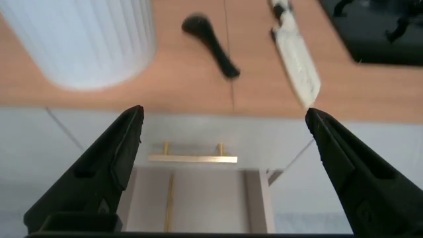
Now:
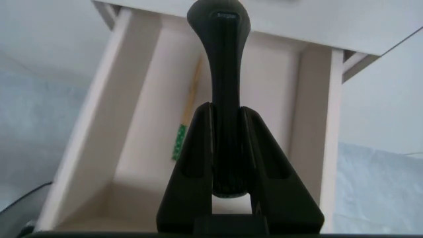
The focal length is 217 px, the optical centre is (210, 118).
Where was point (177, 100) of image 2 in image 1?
[162, 215]
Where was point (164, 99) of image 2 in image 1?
[151, 216]
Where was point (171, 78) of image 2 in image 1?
[154, 197]
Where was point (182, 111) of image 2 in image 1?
[167, 224]
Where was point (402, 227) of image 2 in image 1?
out of view
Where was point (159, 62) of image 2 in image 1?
[143, 185]
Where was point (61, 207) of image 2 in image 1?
out of view
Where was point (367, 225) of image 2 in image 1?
out of view
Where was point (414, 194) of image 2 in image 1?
out of view
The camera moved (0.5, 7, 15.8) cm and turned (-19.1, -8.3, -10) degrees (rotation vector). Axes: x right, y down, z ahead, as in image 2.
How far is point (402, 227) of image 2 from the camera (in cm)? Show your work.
Same point in image 1: out of view, so can't triangulate
Depth by eye: about 71.4 cm
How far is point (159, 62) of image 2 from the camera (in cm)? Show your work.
Same point in image 1: (143, 185)
Lens distortion: small
Corrected for the turn = (143, 185) rotated by (19.1, 8.3, 10) degrees = (174, 101)
Shift in y = 101 - 62 = 39 px
Pixels from centre = 101 - 118 = -17 px
Depth = (focal length * move down - pixels from centre * move ahead) / shift = (217 * 7 - (-17) * 15.8) / 39 = (1519 - (-268.6)) / 39 = 1787.6 / 39 = 45.8 cm
